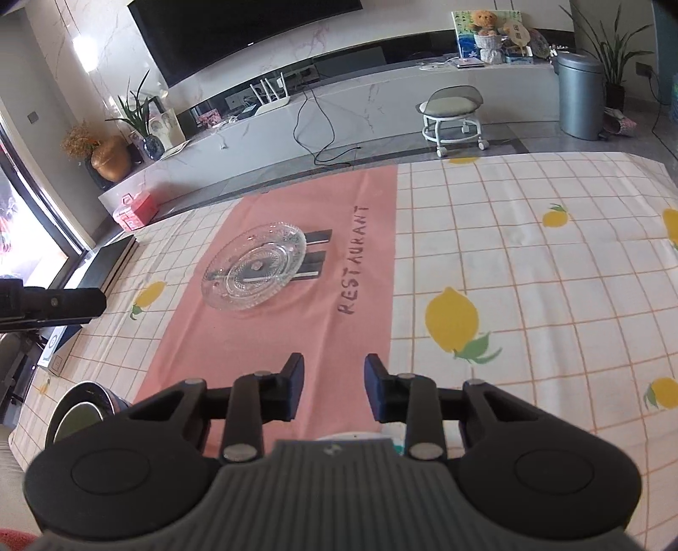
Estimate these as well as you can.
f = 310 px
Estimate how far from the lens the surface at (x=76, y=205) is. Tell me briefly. Maybe 1.85 m.
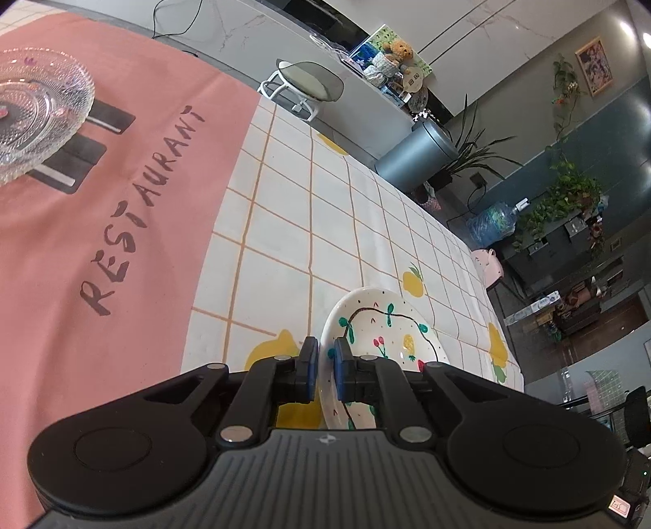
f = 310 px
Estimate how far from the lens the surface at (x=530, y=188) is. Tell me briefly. Maybe 2.00 m.
